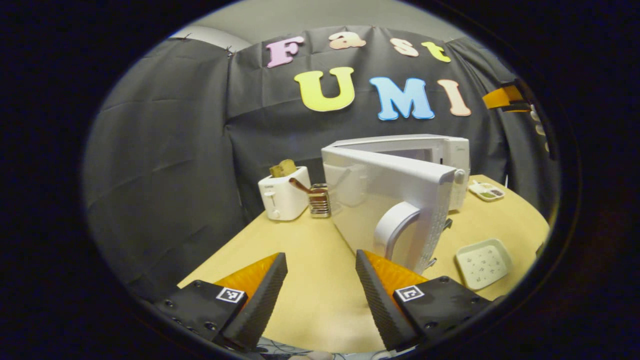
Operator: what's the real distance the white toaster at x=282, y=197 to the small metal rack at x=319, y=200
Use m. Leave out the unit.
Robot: 0.132
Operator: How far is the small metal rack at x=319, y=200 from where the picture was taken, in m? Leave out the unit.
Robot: 0.579
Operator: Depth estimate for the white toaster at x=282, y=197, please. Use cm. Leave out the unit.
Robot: 55.7
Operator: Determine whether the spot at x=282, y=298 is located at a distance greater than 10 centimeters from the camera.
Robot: Yes
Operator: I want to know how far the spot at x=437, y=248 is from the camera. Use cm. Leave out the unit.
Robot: 29.2
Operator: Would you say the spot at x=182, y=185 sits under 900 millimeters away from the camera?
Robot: Yes
